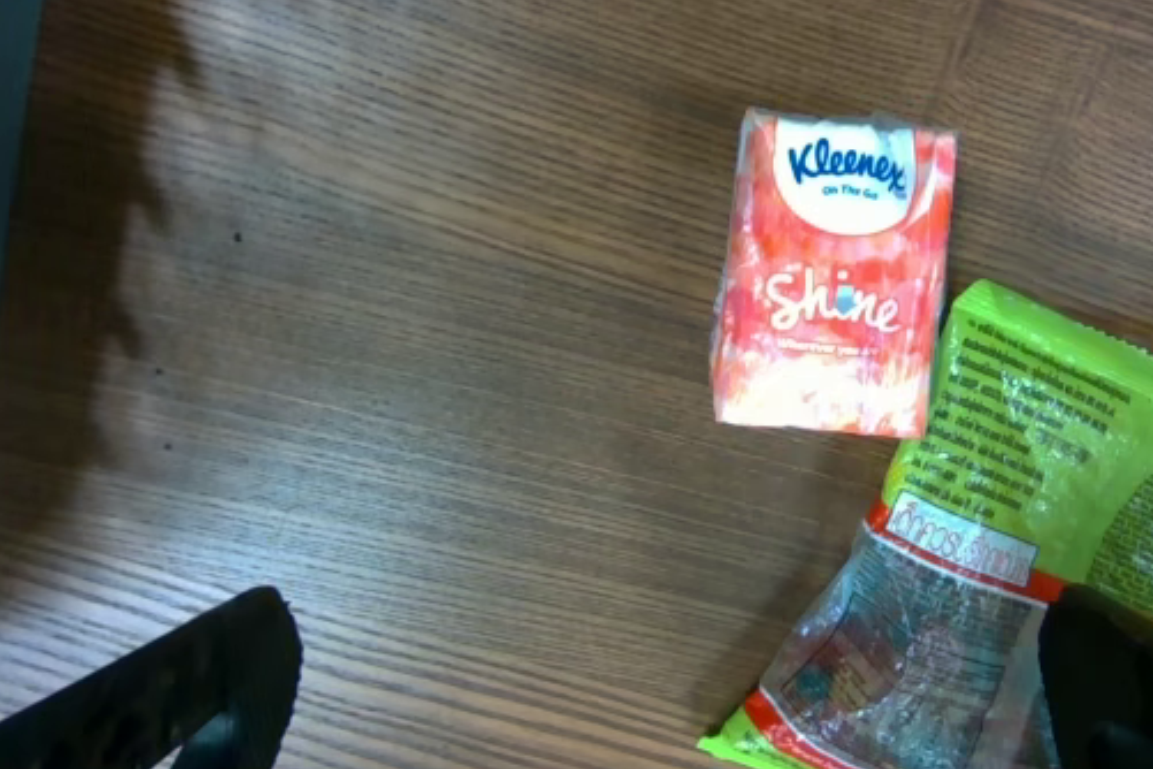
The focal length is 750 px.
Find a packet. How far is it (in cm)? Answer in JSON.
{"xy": [843, 192], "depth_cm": 17.0}
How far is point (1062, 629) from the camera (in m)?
0.091
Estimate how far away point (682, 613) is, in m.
0.230
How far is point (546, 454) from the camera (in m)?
0.217
